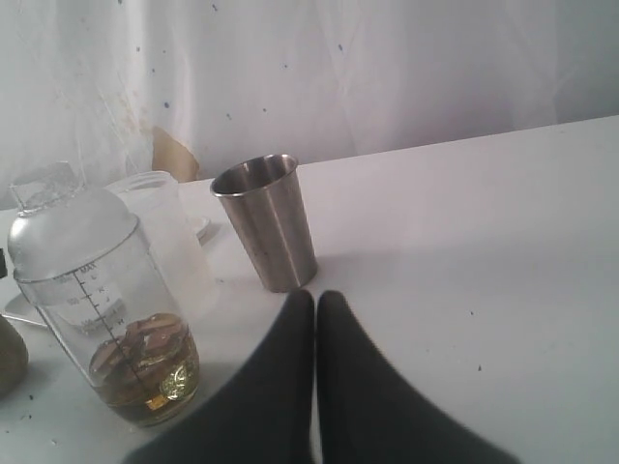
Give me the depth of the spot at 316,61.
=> roughly 76.0 cm
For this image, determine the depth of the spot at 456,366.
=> roughly 34.0 cm
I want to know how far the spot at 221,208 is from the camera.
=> roughly 73.8 cm
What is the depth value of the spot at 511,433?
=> roughly 28.5 cm
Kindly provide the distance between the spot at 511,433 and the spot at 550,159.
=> roughly 39.3 cm
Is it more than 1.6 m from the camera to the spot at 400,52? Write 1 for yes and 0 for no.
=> 0
